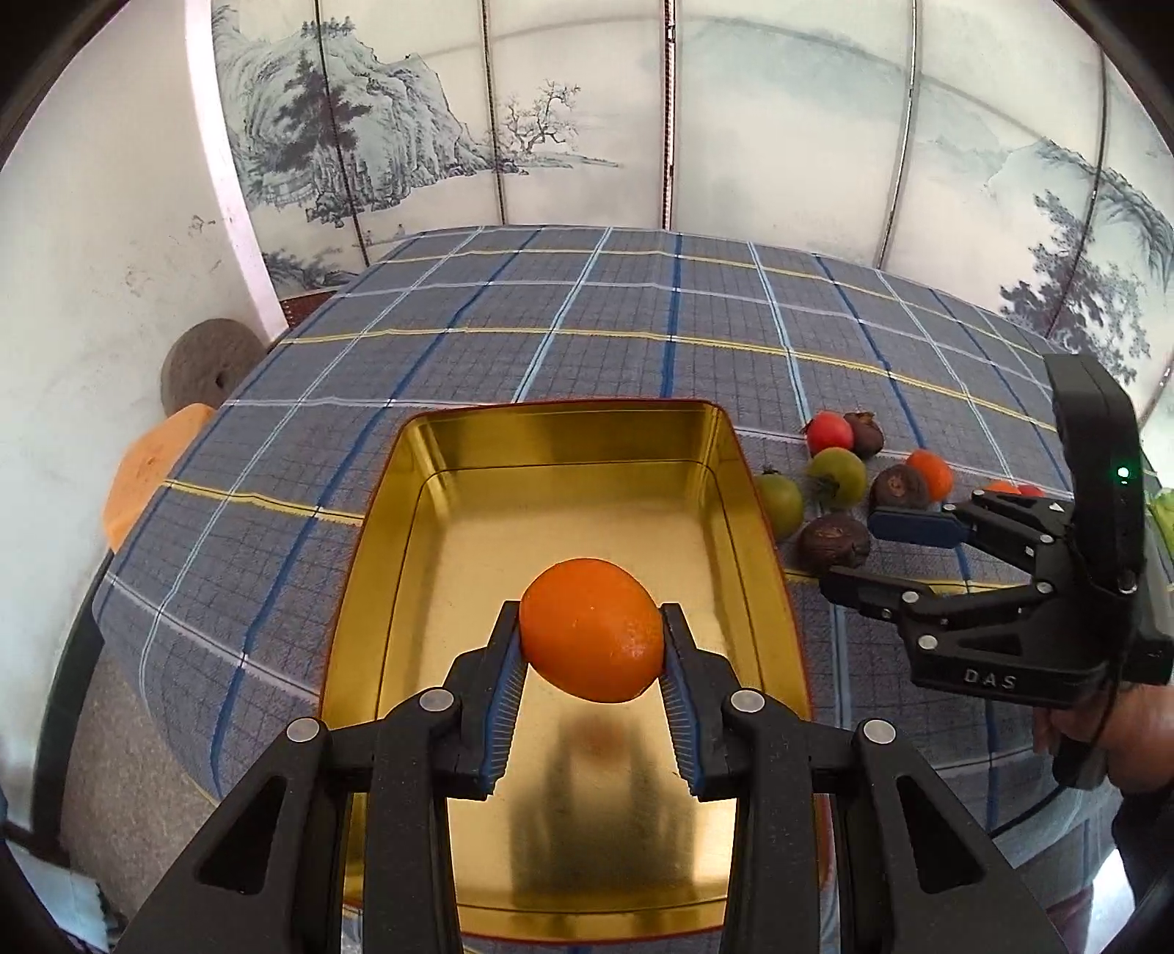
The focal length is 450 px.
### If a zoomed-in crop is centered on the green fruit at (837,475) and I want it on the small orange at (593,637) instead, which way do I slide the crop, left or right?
Left

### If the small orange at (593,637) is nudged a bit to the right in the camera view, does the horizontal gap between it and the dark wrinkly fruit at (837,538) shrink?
Yes

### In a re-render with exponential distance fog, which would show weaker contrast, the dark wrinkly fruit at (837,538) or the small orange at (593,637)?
The dark wrinkly fruit

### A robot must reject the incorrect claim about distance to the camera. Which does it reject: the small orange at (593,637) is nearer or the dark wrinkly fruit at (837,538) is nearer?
The dark wrinkly fruit is nearer

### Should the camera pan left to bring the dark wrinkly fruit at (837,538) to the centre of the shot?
No

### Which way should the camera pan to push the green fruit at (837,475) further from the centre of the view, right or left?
Left

